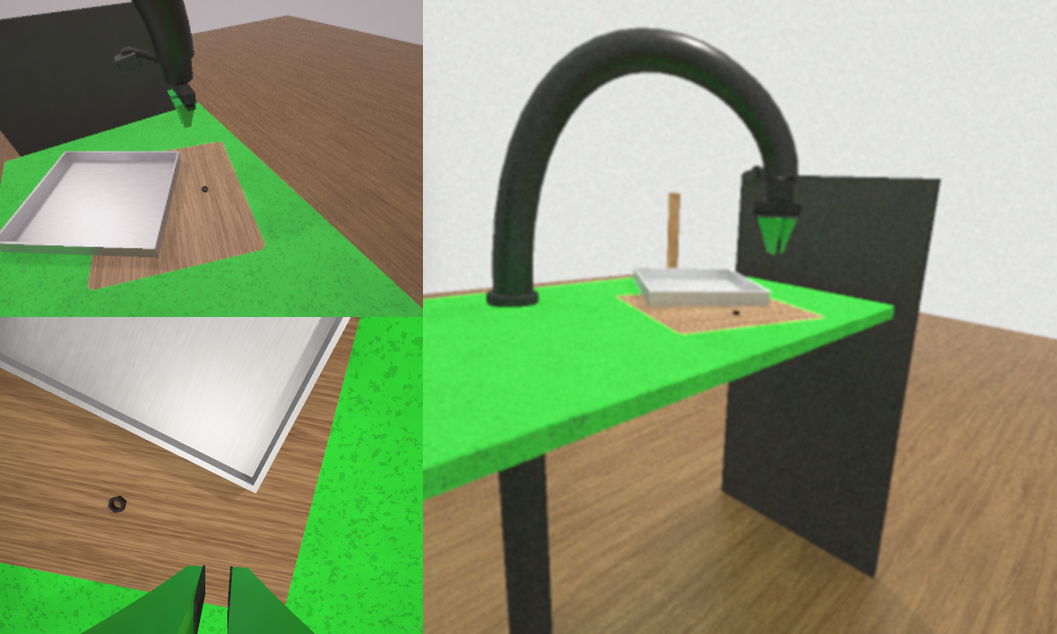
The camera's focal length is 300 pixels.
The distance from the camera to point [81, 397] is 9.2 inches.
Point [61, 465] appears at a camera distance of 10.6 inches.
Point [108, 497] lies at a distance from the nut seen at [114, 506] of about 0.4 inches.
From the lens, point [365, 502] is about 9.8 inches away.
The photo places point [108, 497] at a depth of 10.6 inches.
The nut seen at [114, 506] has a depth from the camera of 10.6 inches.
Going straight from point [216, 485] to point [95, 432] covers 4.4 inches.
